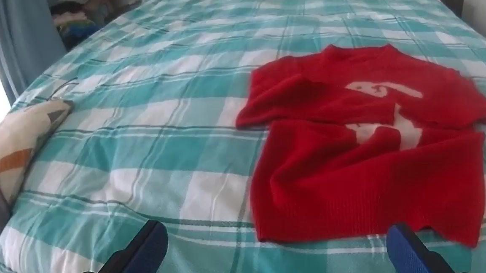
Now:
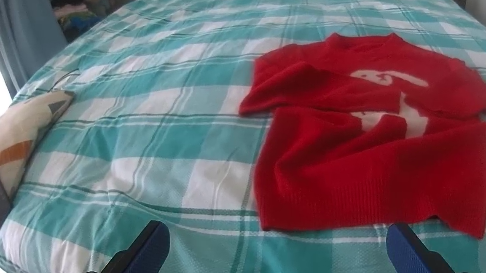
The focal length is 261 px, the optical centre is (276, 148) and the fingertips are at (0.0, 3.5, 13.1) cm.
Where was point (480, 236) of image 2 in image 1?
[473, 245]
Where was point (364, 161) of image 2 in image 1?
[359, 172]
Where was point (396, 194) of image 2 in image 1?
[390, 206]
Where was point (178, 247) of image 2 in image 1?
[177, 257]
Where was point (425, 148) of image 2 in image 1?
[420, 159]
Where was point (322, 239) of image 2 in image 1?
[317, 250]
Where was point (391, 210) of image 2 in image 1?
[385, 221]
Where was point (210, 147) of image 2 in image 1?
[207, 159]
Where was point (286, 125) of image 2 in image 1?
[282, 138]
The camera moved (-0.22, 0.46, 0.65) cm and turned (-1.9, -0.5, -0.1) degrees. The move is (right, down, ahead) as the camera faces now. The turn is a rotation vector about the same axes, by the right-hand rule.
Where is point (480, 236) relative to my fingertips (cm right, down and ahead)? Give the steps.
Match in image 1: (473, 245)
Lens distortion: too large to triangulate
Estimated depth ~ 21.2 cm
Right of the camera ~ 22.7 cm
Down from the camera ~ 9.8 cm
Offset = (right, down, depth) - fingertips = (22.7, 9.8, 21.2) - (0.0, 3.5, 13.1) = (22.7, 6.3, 8.1) cm
Is that point where the fingertips would close? no
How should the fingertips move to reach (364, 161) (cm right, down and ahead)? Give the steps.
Match in image 1: (359, 172)
Lens distortion: small
With the camera's turn undone = (359, 172) rotated by (1.9, 0.5, 0.1) degrees = (361, 163)
Disparity in x = 361 - 364 = -3 px, too small to triangulate
Estimated depth ~ 27.6 cm
Right of the camera ~ 9.7 cm
Down from the camera ~ 1.3 cm
Offset = (right, down, depth) - fingertips = (9.7, 1.3, 27.6) - (0.0, 3.5, 13.1) = (9.7, -2.2, 14.5) cm
Is that point where the fingertips would close? no
